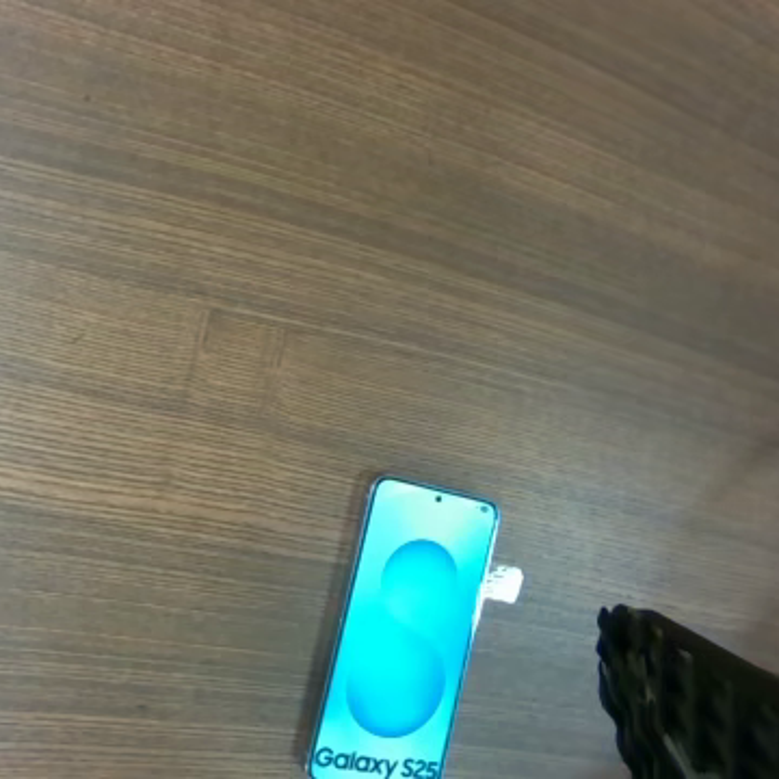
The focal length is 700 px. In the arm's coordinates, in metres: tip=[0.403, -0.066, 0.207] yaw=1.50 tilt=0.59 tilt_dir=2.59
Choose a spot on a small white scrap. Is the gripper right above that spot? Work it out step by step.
Small white scrap: pixel (503, 583)
Going straight down, the gripper lands at: (137, 494)
Error right in the image ≈ 0.186 m
Error up in the image ≈ -0.049 m
Image right, in the arm's axes = (cos(yaw), sin(yaw)) = (cos(1.50), sin(1.50)) = (0.071, 0.997)
Image up, in the arm's axes = (-sin(yaw), cos(yaw)) = (-0.997, 0.071)
Move = error right × image right + error up × image up = 0.186 × (0.071, 0.997) + (-0.049) × (-0.997, 0.071) = (0.062, 0.182) m
New position = tip + move = (0.403, -0.066) + (0.062, 0.182) = (0.465, 0.116) m
Length of the move = √(0.062² + 0.182²) = 0.192 m
Lined up (within 0.02 m)? 0.192 ≥ 0.02, so no
